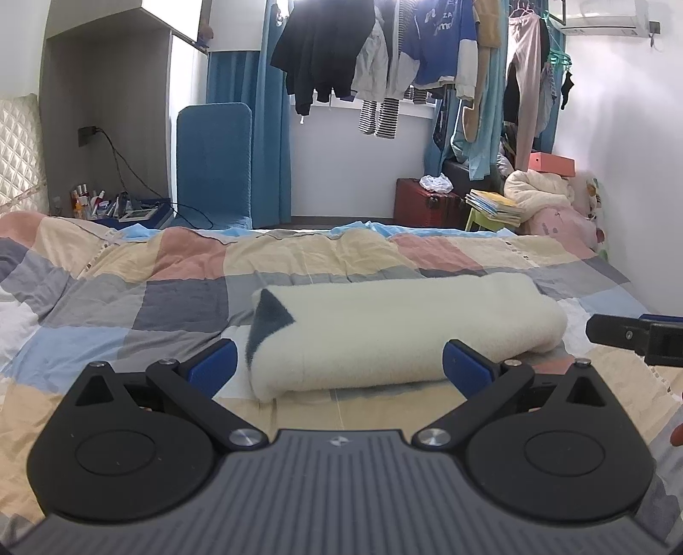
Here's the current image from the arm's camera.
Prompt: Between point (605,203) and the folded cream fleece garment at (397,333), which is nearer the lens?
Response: the folded cream fleece garment at (397,333)

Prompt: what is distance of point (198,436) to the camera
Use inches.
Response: approximately 2.3 in

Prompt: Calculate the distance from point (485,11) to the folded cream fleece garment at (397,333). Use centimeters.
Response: approximately 168.9 cm

